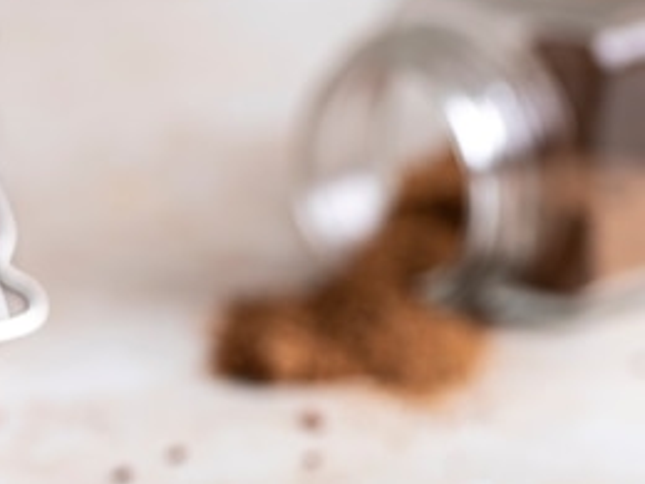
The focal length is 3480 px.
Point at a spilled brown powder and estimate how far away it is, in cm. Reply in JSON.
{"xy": [368, 309], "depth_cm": 65.8}
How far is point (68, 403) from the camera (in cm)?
62.3
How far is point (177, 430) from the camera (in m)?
0.610
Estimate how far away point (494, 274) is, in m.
0.660
